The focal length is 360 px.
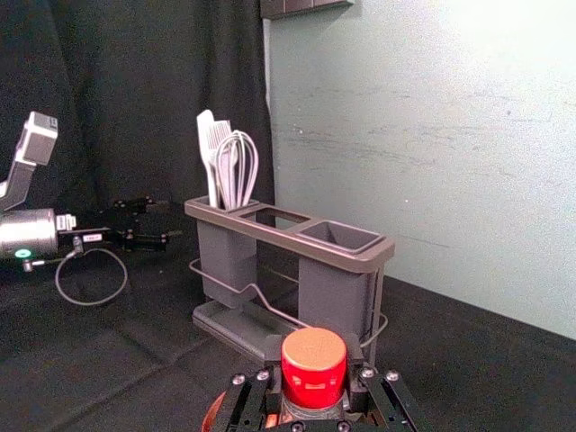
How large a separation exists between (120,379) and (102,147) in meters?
0.654

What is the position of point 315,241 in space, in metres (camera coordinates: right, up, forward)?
(0.023, -0.021, 0.296)

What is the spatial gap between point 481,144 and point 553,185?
0.479 feet

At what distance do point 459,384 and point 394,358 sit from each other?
0.068 meters

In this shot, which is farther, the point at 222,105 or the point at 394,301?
the point at 222,105

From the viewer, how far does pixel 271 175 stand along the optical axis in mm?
1074

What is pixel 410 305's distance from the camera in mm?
496

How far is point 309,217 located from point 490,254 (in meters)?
0.566

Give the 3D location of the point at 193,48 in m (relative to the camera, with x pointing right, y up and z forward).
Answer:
(-0.243, 0.434, 0.906)

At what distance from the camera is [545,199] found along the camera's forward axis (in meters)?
0.657

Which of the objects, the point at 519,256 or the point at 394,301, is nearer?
the point at 394,301

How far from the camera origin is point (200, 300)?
50.3 cm

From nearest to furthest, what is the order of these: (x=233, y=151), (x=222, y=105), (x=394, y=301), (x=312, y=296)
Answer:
1. (x=312, y=296)
2. (x=233, y=151)
3. (x=394, y=301)
4. (x=222, y=105)

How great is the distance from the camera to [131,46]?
829mm

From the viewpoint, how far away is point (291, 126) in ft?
3.307

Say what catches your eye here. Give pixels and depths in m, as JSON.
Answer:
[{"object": "red cap", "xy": [315, 367], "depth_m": 0.132}, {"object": "dark curtain", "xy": [152, 118], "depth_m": 0.904}]

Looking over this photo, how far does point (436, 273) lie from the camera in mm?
837

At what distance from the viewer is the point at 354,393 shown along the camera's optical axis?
0.433 ft
